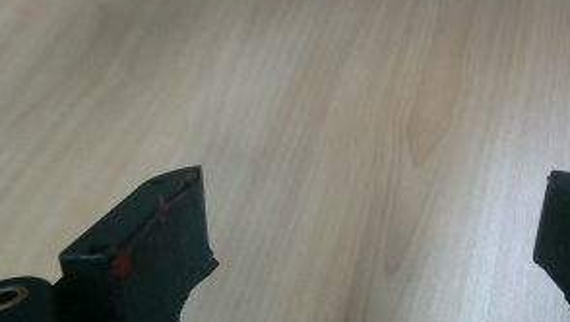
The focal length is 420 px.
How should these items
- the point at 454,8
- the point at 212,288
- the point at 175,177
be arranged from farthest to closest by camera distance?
the point at 454,8 → the point at 212,288 → the point at 175,177

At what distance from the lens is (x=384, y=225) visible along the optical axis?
20.0 cm

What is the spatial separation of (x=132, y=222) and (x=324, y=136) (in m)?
0.160

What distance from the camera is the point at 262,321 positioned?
0.188m

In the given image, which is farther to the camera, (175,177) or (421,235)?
(421,235)

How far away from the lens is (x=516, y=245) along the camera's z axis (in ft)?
0.611

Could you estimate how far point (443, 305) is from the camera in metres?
0.180

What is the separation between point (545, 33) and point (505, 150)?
8.8 cm

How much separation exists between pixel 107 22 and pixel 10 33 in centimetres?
6.3

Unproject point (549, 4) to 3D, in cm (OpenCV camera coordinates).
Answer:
(16.5, -9.8, 24.9)

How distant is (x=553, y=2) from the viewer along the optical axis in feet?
0.818

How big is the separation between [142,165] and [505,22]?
228mm

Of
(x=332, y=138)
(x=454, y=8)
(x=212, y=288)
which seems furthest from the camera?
(x=454, y=8)

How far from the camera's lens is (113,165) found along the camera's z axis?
0.237m

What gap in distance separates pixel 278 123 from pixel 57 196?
122 millimetres

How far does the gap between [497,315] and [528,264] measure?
2.9 centimetres

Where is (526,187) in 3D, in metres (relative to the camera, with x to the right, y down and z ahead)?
(0.121, 0.013, 0.198)

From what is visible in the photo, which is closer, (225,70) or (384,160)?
(384,160)

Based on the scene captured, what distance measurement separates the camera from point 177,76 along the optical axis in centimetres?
26.0

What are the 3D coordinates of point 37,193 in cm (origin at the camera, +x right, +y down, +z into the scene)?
(-12.9, 1.7, 23.6)

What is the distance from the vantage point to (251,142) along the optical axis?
0.232 meters

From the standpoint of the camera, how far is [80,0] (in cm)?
30.2

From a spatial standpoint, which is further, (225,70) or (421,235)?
(225,70)
